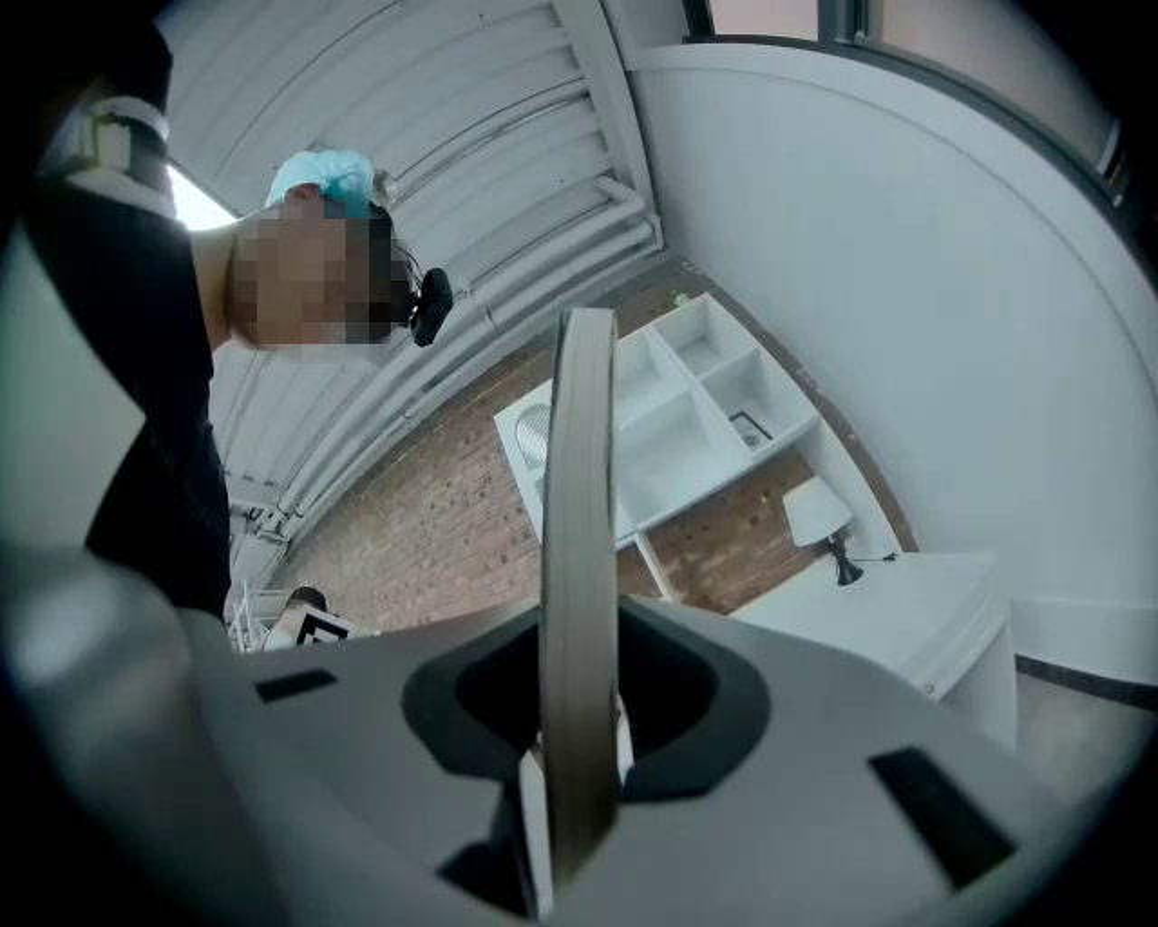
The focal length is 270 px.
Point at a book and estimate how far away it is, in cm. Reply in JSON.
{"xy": [585, 527], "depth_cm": 7.7}
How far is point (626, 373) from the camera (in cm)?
115.7
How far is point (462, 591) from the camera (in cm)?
128.4
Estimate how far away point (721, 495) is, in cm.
102.2
